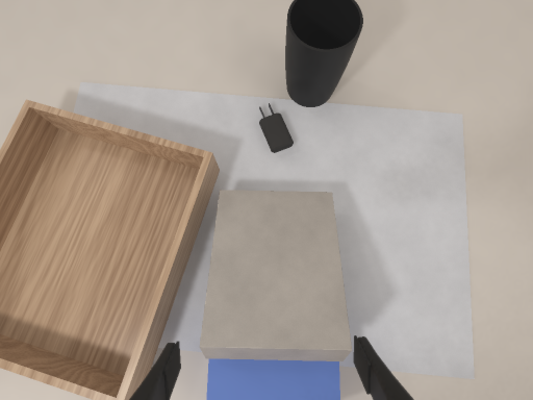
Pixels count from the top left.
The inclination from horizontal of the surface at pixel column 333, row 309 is 24 deg.
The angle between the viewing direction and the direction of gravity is 13 deg.
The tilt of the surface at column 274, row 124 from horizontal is 0 deg.
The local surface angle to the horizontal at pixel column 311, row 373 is 0 deg.
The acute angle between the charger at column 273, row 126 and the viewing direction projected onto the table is 22 deg.
